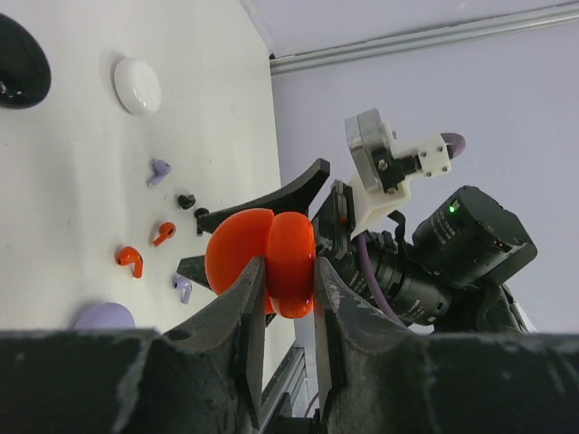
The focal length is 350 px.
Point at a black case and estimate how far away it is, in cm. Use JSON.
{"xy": [19, 63], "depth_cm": 19.0}
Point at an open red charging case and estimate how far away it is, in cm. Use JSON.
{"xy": [271, 258], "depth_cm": 14.0}
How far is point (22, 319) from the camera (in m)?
0.195
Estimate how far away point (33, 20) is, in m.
0.222
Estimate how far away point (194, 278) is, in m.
0.266
